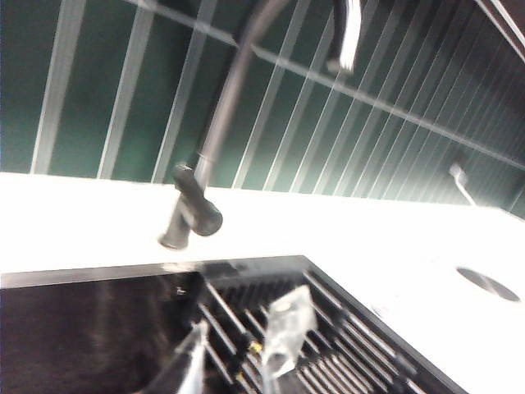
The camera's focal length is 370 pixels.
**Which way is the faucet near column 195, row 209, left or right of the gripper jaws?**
left

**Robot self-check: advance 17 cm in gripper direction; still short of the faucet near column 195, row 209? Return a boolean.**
true

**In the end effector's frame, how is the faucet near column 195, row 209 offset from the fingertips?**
8.2 cm left; 14.9 cm down; 31.7 cm forward

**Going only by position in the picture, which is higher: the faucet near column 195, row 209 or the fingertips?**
the faucet near column 195, row 209

